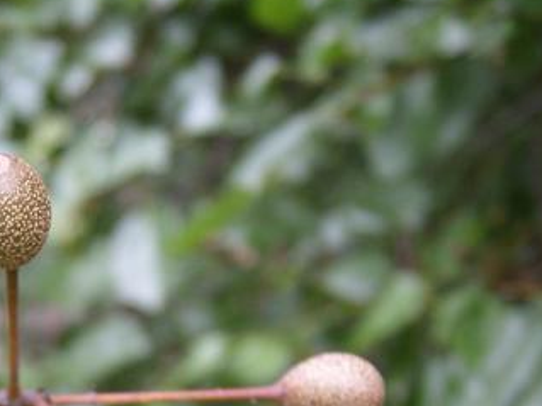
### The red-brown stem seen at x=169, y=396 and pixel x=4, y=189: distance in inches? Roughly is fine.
The distance is about 1 inch.

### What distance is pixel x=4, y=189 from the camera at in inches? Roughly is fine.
It's about 6 inches away.

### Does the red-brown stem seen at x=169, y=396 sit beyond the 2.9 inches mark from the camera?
Yes.

